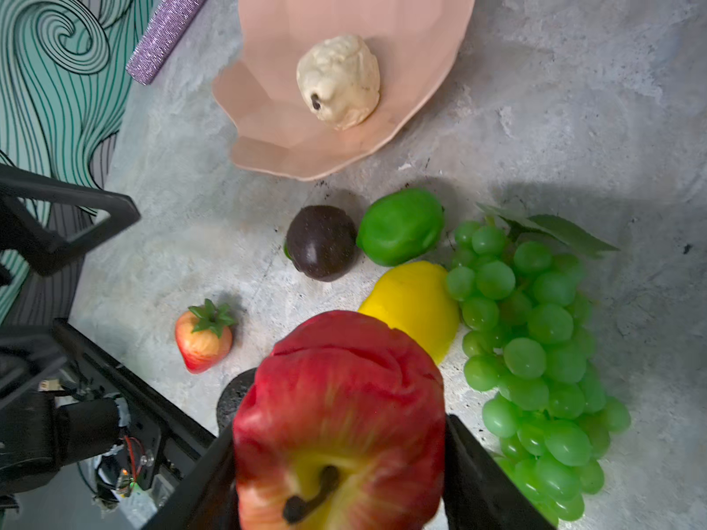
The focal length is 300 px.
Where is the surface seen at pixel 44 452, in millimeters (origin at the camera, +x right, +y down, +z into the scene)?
(-315, 179, 295)

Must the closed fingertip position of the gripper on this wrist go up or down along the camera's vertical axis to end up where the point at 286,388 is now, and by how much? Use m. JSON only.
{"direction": "up", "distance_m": 0.021}

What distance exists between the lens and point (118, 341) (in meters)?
0.44

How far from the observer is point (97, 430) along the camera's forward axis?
0.35m

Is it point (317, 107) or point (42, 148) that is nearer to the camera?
point (317, 107)

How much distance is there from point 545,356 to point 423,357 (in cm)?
8.7

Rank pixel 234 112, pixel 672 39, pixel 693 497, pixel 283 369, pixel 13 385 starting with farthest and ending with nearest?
pixel 234 112 > pixel 672 39 > pixel 693 497 > pixel 13 385 > pixel 283 369

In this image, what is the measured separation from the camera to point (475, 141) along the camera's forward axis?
23.4 centimetres

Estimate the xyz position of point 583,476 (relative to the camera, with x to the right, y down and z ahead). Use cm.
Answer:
(11.1, 9.6, 14.9)

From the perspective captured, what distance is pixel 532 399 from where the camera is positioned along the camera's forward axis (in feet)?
0.48

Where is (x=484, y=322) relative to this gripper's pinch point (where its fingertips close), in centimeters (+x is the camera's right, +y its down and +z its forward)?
(7.3, -2.1, 6.6)

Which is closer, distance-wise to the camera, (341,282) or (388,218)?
(388,218)

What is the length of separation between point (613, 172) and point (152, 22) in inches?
24.47

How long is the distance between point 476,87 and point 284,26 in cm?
21.4

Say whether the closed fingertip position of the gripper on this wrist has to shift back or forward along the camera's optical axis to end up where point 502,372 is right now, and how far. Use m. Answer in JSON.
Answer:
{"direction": "forward", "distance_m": 0.075}

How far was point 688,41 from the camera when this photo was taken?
0.18m

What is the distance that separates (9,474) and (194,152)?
14.75 inches

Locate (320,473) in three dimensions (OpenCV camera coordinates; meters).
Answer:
(-0.008, 0.048, 0.074)

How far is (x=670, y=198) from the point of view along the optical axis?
178 millimetres

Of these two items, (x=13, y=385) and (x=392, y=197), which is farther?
(x=392, y=197)

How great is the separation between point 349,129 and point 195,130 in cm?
27.4

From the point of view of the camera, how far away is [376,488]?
0.07 metres

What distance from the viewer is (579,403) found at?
0.15m

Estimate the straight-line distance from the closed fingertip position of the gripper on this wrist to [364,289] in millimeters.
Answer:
168

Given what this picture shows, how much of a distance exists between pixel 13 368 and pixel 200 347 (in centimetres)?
19.2

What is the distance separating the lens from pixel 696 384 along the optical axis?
163mm

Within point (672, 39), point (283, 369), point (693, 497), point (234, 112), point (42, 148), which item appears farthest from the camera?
point (42, 148)
